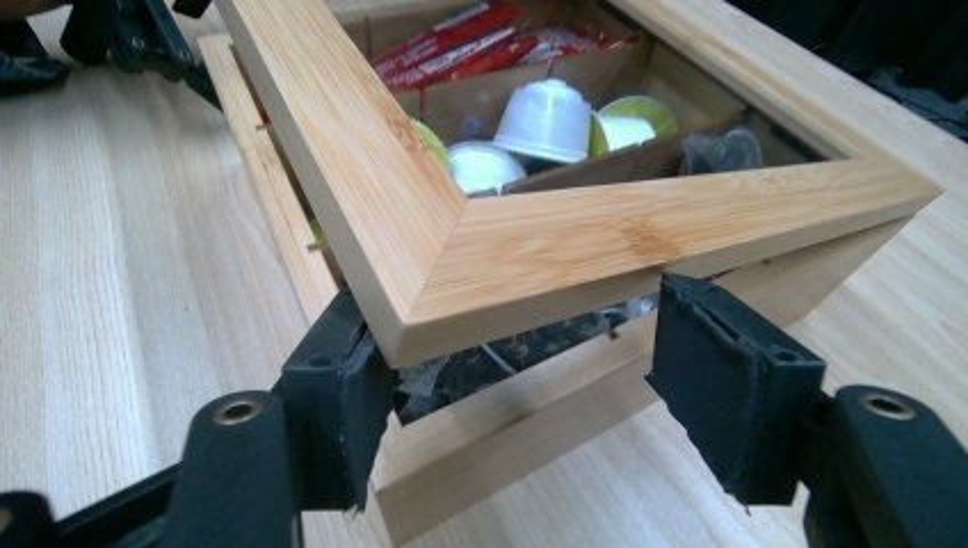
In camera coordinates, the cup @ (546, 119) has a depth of 0.222m.
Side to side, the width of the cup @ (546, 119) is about 0.039m.
